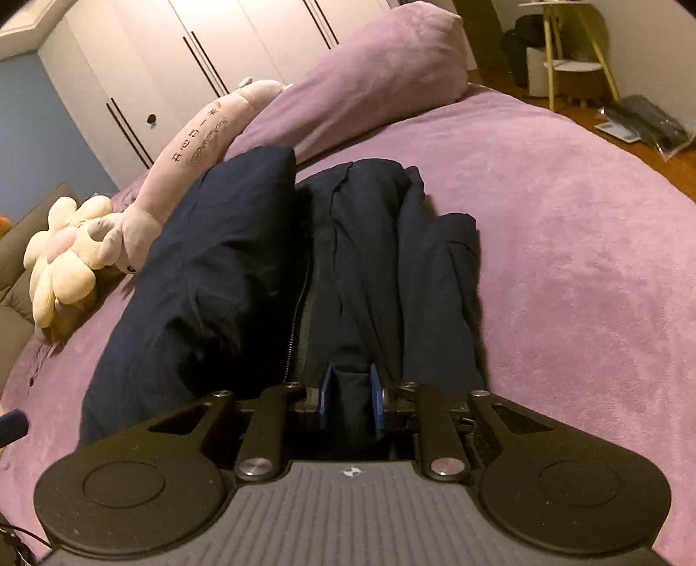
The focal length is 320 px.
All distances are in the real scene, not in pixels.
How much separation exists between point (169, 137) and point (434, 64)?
2184mm

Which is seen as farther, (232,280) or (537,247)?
(537,247)

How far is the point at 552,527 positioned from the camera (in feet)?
0.112

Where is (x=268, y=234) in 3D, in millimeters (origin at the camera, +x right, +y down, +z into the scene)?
(-46, -34, 177)

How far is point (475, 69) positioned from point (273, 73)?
79.26 inches

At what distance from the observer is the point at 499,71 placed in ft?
7.369

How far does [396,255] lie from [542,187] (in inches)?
7.52

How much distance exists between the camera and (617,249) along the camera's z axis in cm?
17.2

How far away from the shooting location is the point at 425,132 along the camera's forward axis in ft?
1.588

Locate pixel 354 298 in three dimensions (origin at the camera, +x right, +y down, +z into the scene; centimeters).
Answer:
(0.2, 0.2, 17.2)

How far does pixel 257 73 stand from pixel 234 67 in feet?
0.561

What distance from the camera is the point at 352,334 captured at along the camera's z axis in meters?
0.157

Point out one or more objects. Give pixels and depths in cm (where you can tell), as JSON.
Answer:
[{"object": "bed", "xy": [566, 244], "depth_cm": 20.1}, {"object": "jacket", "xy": [279, 279]}]

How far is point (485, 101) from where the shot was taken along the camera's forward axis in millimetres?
510

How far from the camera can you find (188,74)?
1.645 m

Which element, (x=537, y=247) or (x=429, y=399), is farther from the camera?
(x=537, y=247)

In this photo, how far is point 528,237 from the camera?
0.738ft

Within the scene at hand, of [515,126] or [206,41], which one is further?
[206,41]
